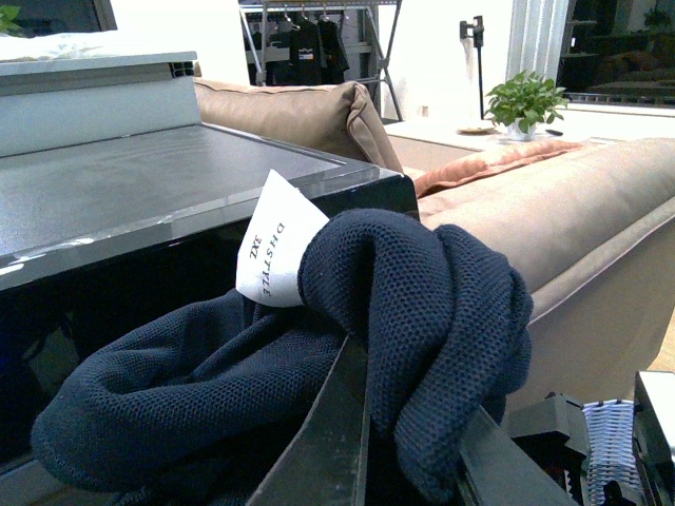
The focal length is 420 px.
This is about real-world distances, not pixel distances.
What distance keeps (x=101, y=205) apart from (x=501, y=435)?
330 mm

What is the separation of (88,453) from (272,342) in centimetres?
4.5

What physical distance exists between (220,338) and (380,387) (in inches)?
2.65

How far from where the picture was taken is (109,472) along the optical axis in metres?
0.090

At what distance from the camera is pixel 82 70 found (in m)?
0.588

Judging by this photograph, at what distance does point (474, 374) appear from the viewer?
2.47 inches

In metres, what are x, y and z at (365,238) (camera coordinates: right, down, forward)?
(0.005, -0.004, 0.076)

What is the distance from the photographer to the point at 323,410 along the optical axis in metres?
0.067

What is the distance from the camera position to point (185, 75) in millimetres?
681

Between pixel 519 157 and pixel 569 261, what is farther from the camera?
pixel 519 157

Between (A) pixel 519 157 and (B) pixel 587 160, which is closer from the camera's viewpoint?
(B) pixel 587 160

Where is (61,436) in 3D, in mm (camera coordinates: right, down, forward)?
(-61, 39, 92)

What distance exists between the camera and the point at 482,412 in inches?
2.64

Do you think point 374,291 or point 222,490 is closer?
point 374,291

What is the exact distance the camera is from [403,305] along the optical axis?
6.6 centimetres

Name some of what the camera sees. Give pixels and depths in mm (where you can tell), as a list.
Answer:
- tan sofa (592,220): 642 mm
- rail (315,6)
- potted plant (524,102)

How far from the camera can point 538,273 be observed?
22.12 inches

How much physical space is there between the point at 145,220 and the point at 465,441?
26.0 centimetres
